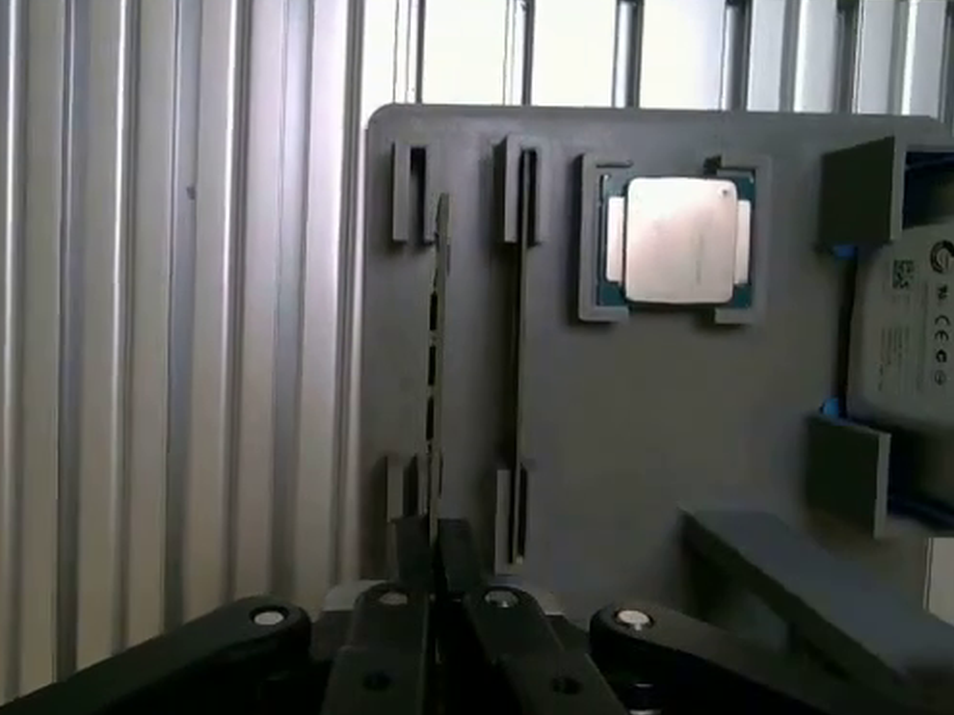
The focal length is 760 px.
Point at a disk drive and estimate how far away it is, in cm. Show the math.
Location: (916, 315)
Opposite edges: (914, 226), (914, 430)
Apparent span = 430 − 226 = 204 px
Physical span ≈ 6.4 cm
Distance = focal length × physical span ÷ apparent span = 760 × 6.4 ÷ 204 = 23.8 cm
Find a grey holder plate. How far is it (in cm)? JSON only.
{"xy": [619, 428], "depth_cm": 27.1}
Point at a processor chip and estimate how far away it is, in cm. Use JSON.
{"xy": [681, 238], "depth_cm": 25.5}
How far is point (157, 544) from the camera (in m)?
0.28
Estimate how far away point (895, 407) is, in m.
0.24
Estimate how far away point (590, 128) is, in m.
0.27
